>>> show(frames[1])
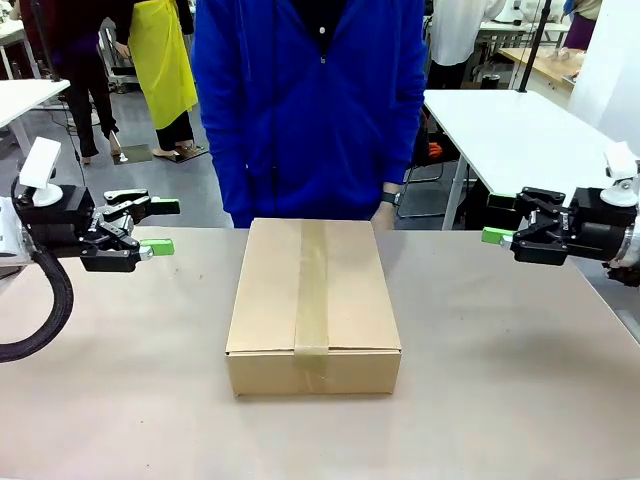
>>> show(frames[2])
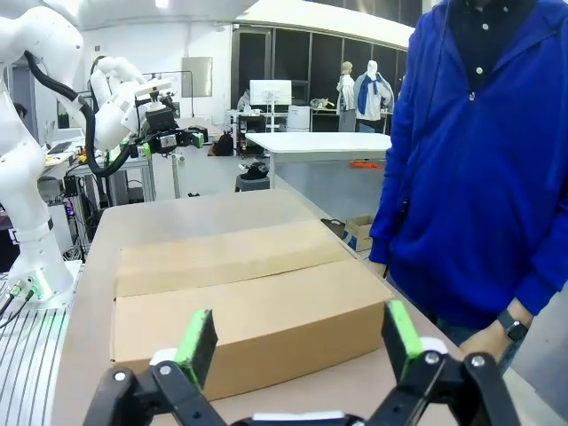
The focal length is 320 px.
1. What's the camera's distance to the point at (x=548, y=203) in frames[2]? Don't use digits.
Three hundred sixty-two millimetres.
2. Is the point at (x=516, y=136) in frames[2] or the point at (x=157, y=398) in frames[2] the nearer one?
The point at (x=157, y=398) in frames[2].
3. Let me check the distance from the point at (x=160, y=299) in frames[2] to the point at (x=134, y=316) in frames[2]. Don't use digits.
Forty-six millimetres.
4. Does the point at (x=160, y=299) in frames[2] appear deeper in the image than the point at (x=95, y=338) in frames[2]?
No.
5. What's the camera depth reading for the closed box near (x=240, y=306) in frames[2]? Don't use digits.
Three hundred seventy-two millimetres.
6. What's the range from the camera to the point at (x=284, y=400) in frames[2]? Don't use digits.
Three hundred fifty-three millimetres.
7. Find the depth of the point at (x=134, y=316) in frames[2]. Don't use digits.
Three hundred twenty-one millimetres.
